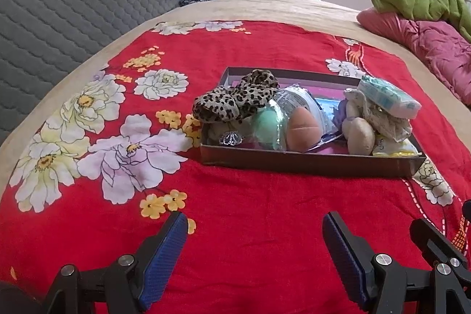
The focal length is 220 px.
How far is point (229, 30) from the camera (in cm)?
58.0
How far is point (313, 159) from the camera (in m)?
0.24
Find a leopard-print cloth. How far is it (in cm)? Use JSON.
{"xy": [237, 98], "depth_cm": 24.2}
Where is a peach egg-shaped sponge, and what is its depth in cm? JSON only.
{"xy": [304, 129], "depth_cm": 23.6}
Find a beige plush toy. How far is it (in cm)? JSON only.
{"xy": [361, 134], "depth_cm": 24.4}
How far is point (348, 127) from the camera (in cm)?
27.5
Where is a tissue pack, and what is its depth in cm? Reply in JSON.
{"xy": [387, 95], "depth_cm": 22.7}
